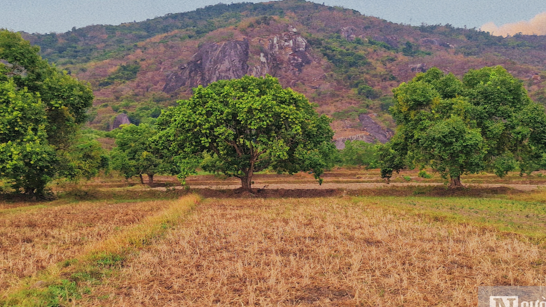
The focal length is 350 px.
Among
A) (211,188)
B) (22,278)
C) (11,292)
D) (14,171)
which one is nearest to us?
(11,292)

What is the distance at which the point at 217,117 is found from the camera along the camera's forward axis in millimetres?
34196

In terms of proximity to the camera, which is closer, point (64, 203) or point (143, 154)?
point (64, 203)

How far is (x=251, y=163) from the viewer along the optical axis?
123 ft

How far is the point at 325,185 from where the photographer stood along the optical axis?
177 ft

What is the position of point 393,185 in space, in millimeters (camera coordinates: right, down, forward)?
(16938, 4387, 48838)

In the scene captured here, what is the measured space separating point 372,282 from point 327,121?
30380mm

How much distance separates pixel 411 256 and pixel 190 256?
25.9 feet

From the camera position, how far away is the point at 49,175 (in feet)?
111

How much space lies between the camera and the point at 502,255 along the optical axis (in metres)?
12.3

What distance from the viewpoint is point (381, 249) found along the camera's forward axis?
44.3ft

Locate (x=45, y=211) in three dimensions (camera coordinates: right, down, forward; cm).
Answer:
(-1640, 414, 2689)

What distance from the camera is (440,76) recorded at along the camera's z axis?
4109cm

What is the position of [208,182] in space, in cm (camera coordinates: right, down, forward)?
(-1182, 517, 6682)

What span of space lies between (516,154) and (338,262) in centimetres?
3548

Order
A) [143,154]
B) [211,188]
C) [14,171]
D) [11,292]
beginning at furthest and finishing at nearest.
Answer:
[143,154], [211,188], [14,171], [11,292]

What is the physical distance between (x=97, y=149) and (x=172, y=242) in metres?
26.4

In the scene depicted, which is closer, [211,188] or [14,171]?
[14,171]

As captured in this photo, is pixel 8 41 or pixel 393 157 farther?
pixel 393 157

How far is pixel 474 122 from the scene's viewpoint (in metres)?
36.1

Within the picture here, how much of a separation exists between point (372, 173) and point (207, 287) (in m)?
73.4

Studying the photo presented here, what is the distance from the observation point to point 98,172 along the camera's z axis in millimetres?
39651

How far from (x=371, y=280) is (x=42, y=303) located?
805cm
